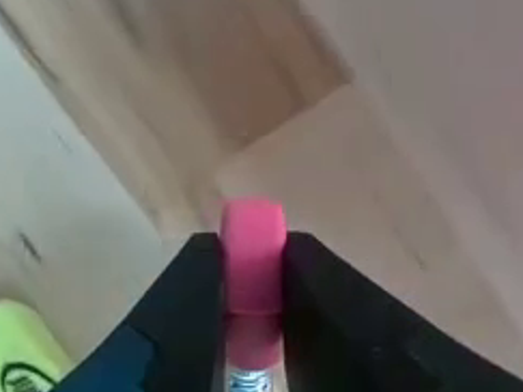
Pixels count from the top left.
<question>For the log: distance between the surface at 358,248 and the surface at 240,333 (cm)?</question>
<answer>I'd say 3.9 cm.</answer>
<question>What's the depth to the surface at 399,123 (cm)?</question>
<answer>Around 12.1 cm.</answer>
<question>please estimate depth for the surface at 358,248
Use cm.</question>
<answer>Its depth is about 13.0 cm.</answer>
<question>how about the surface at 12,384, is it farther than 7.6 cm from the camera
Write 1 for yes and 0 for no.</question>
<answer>1</answer>
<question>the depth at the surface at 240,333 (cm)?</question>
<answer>Around 9.8 cm.</answer>
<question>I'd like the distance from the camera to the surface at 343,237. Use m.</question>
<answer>Maybe 0.129 m.</answer>
